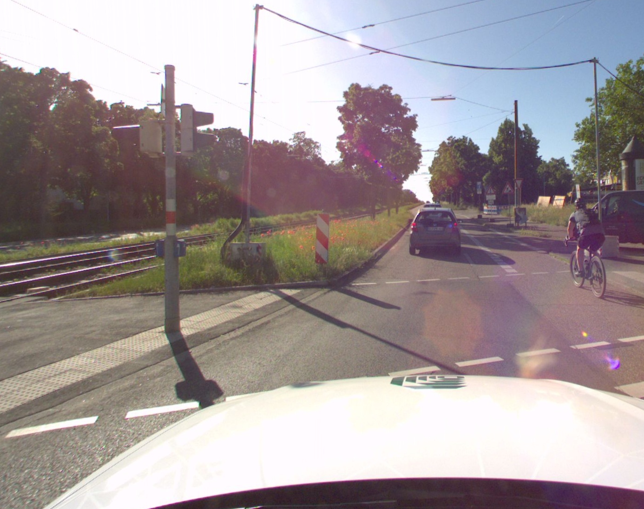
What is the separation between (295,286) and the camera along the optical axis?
9195 mm

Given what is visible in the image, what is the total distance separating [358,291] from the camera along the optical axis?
8609 mm

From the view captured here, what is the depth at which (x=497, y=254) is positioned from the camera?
13.9 metres

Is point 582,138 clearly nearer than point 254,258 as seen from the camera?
No

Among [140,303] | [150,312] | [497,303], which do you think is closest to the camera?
[497,303]

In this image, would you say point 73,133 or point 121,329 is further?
point 73,133

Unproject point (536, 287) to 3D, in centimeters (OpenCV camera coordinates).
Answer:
(417, 67, 819)

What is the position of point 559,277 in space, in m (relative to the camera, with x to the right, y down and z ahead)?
(5.22, 0.55, 9.19)

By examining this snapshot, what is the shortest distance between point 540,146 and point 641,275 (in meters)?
59.0

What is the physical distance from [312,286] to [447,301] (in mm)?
2837

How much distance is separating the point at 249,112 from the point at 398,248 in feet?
26.1

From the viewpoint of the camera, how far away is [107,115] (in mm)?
54675

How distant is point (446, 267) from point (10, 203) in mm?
54458

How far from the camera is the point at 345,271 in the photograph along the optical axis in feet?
33.4

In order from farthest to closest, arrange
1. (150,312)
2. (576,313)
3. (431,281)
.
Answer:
(431,281)
(150,312)
(576,313)

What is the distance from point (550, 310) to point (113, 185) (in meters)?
51.0

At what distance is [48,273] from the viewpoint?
525 inches

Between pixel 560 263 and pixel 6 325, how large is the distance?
1123cm

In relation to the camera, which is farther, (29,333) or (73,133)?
(73,133)

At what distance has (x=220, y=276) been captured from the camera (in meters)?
9.26

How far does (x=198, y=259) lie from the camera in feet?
35.3

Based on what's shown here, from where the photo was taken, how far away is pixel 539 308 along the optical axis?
6467 millimetres

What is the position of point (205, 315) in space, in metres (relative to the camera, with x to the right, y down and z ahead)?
(-1.56, 0.82, 7.08)
